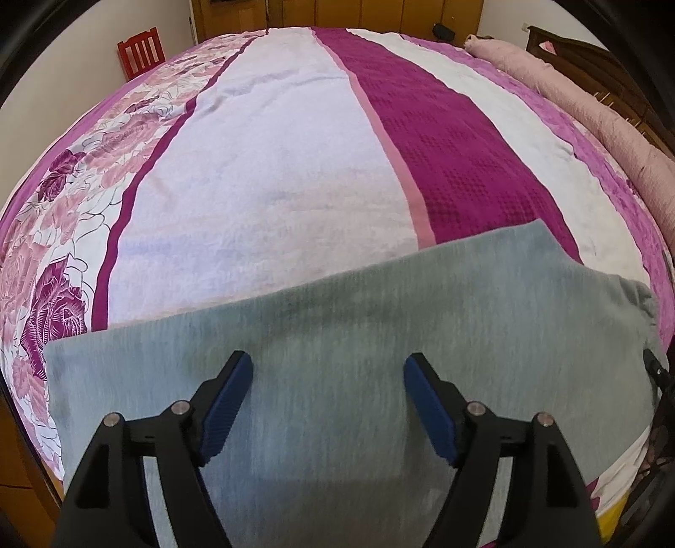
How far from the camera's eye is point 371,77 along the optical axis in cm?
27.7

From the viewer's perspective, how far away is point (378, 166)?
0.17 meters

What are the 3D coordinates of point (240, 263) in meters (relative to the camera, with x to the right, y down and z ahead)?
(-0.046, -0.013, 0.134)

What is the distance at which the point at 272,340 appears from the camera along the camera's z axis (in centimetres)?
11.7

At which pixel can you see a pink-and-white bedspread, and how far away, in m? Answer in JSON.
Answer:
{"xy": [261, 177], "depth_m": 0.163}

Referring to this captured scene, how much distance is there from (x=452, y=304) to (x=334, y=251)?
0.07 meters

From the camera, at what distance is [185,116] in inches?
8.44

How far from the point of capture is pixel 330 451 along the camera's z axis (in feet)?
0.33

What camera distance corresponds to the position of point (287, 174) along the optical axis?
0.538ft

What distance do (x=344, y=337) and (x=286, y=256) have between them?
53 millimetres

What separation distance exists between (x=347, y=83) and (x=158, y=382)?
36.0 centimetres

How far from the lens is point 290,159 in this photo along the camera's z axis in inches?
6.78

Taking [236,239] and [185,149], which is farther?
[185,149]

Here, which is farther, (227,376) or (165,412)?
(227,376)

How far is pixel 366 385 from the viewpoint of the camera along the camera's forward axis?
0.11 m

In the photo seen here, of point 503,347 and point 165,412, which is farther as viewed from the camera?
point 503,347

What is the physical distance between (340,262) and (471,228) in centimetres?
9.6

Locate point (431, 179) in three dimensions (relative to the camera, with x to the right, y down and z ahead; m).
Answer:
(0.078, -0.079, 0.167)
